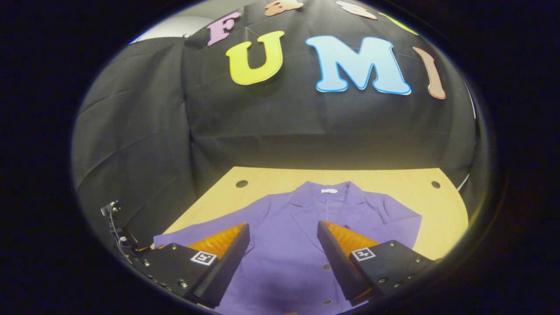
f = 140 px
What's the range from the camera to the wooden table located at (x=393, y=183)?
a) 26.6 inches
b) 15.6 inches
b
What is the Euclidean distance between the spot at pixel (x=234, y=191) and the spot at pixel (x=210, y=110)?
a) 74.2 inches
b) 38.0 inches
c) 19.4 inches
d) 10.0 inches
c
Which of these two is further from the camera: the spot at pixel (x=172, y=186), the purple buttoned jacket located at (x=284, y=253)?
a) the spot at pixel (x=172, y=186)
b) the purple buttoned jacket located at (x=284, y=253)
a
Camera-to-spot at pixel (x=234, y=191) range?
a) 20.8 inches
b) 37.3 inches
a
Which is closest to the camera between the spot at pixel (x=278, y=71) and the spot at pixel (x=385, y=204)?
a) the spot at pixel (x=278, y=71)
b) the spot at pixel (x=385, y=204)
b
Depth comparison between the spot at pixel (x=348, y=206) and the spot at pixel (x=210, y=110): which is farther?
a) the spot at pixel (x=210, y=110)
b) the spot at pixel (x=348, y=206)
a
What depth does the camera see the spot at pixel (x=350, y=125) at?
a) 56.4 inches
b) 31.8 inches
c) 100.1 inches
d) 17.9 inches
d
